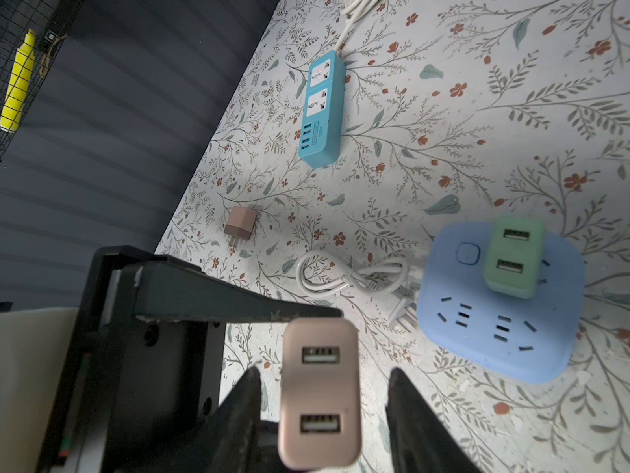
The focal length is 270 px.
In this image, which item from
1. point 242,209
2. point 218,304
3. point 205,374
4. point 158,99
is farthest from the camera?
point 158,99

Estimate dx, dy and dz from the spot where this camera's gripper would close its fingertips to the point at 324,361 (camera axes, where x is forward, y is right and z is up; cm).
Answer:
(-0.8, 0.1, 1.0)

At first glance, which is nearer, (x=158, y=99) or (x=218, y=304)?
(x=218, y=304)

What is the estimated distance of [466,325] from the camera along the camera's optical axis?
0.20 metres

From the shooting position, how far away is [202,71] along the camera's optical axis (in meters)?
0.59

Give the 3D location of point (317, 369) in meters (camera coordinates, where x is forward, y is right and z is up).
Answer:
(0.087, 0.001, -0.040)

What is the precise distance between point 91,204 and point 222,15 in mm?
470

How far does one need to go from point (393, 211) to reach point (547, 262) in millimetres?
141

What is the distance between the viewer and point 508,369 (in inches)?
6.82

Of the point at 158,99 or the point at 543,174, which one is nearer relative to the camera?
the point at 543,174

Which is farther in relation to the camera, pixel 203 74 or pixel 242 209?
pixel 203 74

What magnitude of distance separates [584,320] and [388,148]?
0.23m

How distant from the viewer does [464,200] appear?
9.70 inches

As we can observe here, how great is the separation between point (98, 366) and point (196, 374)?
1.88 inches

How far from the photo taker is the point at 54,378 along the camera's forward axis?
0.355 ft

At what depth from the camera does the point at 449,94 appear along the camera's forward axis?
11.13 inches

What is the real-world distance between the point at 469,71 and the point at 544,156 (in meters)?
0.12

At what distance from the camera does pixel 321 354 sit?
3.49 inches

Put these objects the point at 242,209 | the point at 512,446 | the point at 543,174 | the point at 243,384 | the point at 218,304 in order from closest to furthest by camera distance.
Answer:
the point at 243,384 < the point at 218,304 < the point at 512,446 < the point at 543,174 < the point at 242,209

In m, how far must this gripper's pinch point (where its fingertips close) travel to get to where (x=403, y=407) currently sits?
0.03

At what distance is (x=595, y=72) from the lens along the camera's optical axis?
8.17 inches

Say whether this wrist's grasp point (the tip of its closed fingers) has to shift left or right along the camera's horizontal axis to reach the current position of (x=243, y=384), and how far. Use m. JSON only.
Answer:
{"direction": "left", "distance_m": 0.025}

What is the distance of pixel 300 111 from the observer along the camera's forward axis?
1.446ft

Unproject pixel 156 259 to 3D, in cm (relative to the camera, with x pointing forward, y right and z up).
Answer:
(12.7, -7.4, -1.0)

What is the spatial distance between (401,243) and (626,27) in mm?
243

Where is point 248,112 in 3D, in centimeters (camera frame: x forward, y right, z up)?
(55.1, -13.7, 24.1)

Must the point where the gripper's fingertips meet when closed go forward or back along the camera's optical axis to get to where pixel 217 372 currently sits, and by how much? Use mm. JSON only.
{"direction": "forward", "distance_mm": 55}
